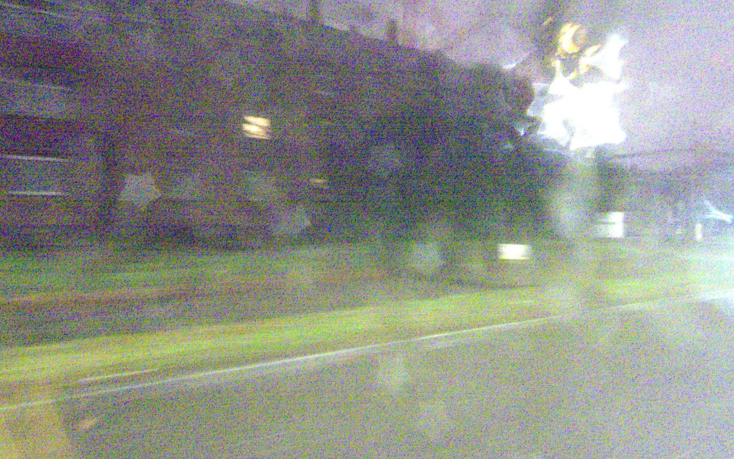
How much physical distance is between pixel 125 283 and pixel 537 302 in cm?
680

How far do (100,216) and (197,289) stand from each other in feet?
44.0

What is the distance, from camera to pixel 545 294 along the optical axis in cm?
784

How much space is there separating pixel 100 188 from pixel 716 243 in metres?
34.0

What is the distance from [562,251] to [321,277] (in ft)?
15.0

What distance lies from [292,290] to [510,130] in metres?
11.1

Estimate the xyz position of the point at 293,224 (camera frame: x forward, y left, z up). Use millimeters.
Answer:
(23397, 3773, 239)

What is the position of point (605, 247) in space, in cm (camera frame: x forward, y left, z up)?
(1579, -793, -57)

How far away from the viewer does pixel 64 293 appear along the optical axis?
279 inches

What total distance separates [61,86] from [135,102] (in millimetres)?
2726

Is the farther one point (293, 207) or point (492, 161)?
point (293, 207)

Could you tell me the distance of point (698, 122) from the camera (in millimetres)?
38091

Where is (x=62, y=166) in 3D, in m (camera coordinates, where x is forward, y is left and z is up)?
(17.68, 12.12, 2.41)

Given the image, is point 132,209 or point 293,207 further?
point 293,207

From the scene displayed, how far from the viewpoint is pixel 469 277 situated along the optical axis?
10133mm

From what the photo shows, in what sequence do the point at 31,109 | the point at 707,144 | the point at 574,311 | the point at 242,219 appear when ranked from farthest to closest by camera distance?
the point at 707,144, the point at 242,219, the point at 31,109, the point at 574,311

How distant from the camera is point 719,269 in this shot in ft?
41.0

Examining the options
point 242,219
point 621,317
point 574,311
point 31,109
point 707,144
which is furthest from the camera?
point 707,144

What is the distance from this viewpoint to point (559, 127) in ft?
27.2

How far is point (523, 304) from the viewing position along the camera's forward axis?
7.29 metres

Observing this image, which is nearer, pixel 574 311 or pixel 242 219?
pixel 574 311

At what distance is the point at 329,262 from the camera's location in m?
10.0

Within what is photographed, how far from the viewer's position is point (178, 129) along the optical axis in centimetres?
2003
